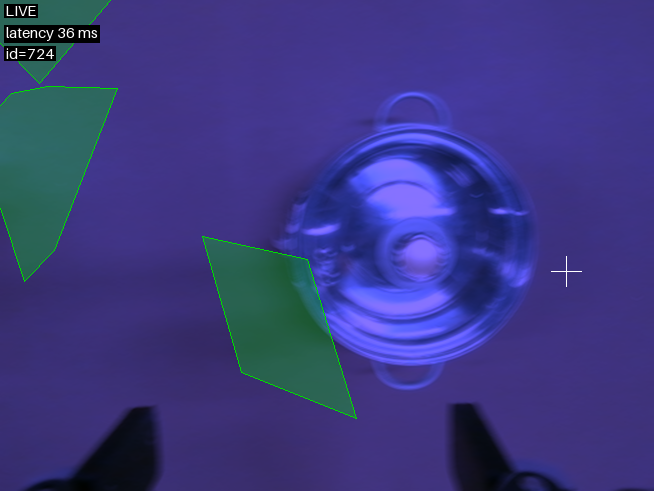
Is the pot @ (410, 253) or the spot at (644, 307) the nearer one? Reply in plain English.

The pot @ (410, 253).

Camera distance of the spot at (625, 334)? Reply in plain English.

Estimated at 63.8 centimetres.

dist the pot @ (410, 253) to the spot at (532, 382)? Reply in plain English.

Estimated: 32.6 centimetres.

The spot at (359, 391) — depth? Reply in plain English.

It's about 65.8 centimetres away.

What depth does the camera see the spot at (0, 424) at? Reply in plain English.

Roughly 67.6 centimetres from the viewpoint.

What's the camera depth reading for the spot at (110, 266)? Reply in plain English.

The depth is 64.4 centimetres.

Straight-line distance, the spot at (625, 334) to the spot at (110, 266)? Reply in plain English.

Looks like 67.3 centimetres.

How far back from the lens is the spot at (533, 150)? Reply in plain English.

61.0 centimetres from the camera.

